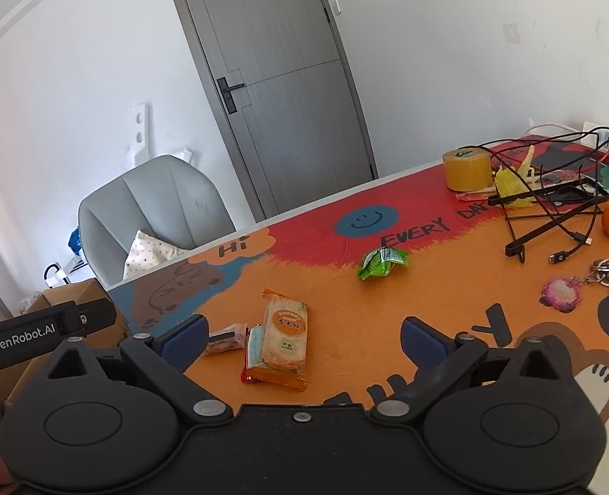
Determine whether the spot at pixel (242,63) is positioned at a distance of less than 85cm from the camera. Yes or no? no
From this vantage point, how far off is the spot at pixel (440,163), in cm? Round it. About 55cm from the camera.
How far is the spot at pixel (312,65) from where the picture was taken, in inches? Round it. It's 64in away.
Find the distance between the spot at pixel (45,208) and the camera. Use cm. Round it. The camera is 163cm from the spot at pixel (45,208).
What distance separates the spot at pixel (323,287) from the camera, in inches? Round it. Approximately 13in.
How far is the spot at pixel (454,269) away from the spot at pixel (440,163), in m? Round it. My estimate is 0.33m.
